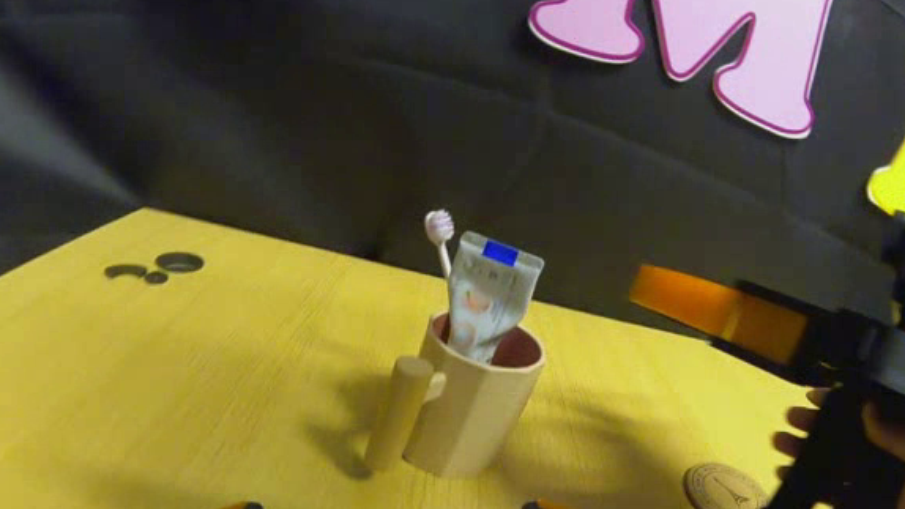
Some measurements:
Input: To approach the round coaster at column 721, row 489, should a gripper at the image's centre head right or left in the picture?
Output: right
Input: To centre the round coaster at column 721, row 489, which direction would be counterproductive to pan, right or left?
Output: left
